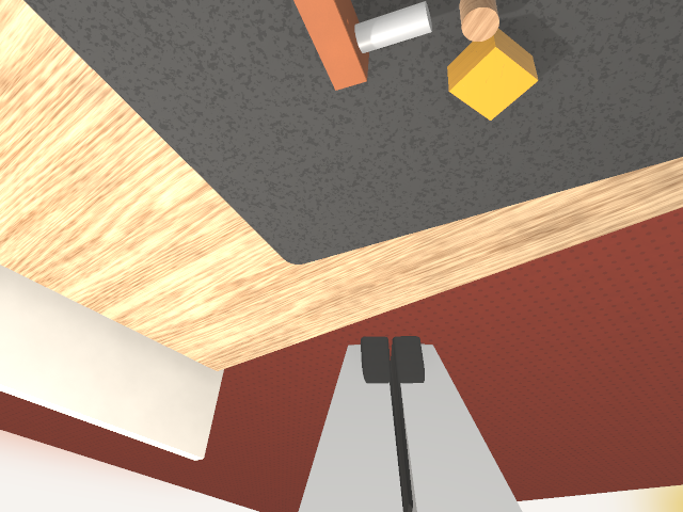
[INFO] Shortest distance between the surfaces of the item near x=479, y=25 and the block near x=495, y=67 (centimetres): 0.6
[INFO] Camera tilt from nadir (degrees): 53
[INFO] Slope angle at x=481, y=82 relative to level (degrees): 0
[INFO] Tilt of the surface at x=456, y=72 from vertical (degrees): 0
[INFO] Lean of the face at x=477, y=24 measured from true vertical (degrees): 90
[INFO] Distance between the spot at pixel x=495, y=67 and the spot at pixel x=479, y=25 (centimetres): 3.1
